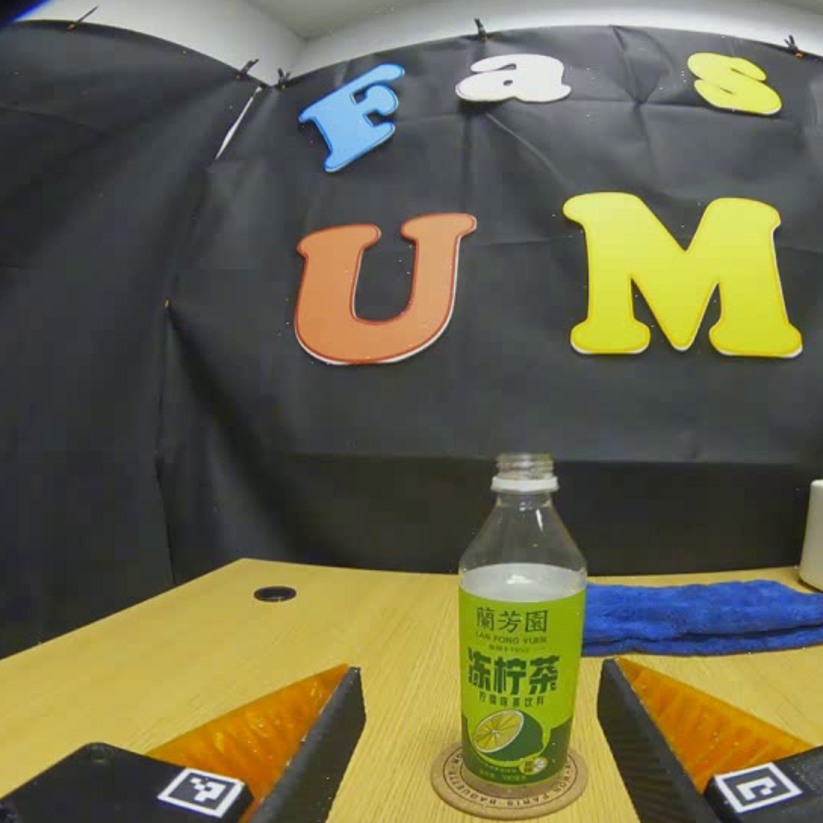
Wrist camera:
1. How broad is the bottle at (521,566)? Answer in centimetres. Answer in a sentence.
Edge to edge, the bottle at (521,566) spans 5.1 cm.
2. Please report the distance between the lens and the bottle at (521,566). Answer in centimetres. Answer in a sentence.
The distance between the lens and the bottle at (521,566) is 18.3 cm.
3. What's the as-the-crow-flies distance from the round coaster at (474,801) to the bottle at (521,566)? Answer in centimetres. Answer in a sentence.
Measured in 3D, the distance from the round coaster at (474,801) to the bottle at (521,566) is 15.4 cm.
